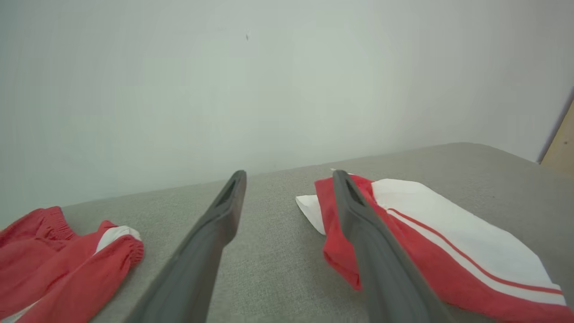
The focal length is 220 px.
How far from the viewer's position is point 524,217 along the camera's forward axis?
290 mm

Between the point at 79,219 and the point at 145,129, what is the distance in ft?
0.708

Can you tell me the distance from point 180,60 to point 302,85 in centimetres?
26.9

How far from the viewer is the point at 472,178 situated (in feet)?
1.301

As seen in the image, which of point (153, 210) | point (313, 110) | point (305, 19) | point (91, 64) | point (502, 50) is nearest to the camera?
point (153, 210)

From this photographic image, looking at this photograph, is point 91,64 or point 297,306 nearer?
point 297,306

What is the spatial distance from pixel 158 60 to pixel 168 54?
0.073 ft

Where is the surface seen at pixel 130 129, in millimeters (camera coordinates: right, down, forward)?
(-320, -51, 452)

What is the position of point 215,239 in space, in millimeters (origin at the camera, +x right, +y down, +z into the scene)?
(-24, 29, 75)

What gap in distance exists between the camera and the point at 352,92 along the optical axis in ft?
1.893

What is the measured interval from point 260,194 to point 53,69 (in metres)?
0.442

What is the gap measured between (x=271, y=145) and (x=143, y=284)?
0.402m

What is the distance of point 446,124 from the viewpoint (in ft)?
2.362

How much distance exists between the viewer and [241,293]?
19.5cm

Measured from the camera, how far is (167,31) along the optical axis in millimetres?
412

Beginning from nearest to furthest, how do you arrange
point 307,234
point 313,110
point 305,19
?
point 307,234
point 305,19
point 313,110

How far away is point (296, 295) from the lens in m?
0.193

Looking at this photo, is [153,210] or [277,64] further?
[277,64]

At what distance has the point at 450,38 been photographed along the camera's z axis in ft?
1.978

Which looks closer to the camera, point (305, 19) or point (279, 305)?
point (279, 305)

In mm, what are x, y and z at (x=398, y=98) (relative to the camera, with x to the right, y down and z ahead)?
(327, -161, 627)

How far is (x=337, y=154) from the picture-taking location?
0.633 meters

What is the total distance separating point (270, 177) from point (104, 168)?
0.363m
